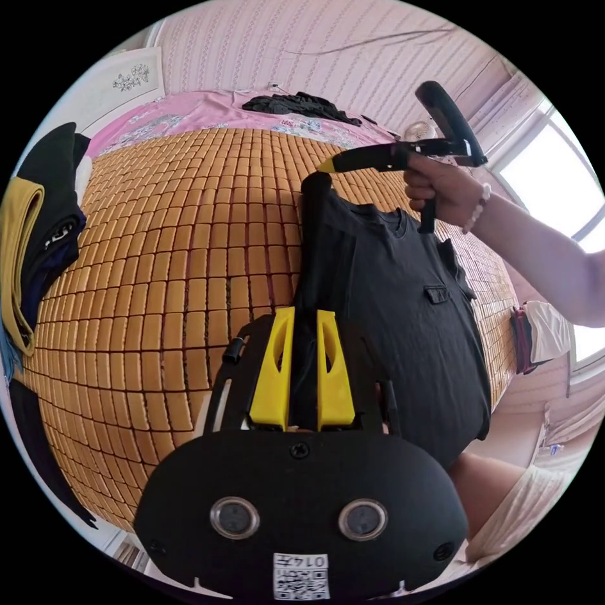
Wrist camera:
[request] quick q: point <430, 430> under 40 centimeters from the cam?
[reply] yes
